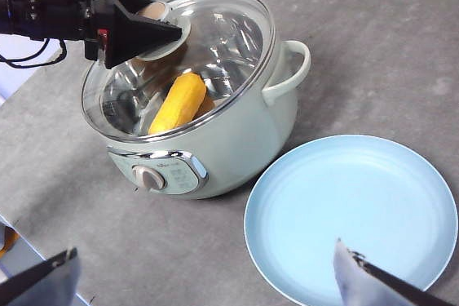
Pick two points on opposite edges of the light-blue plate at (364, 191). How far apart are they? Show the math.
Physical size ≈ 19.9 cm
Opposite edges: (250, 252), (449, 190)
Apparent size = √((449 - 250)² + (252 - 190)²) = 208 px
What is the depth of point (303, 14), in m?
0.60
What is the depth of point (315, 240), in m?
0.39
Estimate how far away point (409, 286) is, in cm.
10.3
